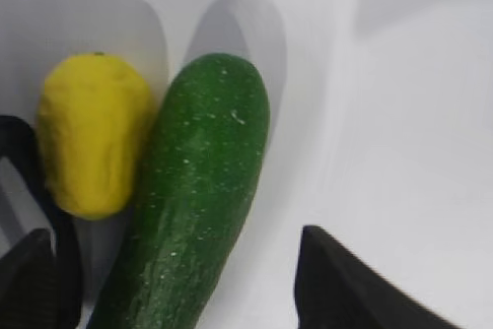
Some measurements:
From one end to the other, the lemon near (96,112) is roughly 6.6 cm.
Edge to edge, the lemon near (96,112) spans 4.6 cm.
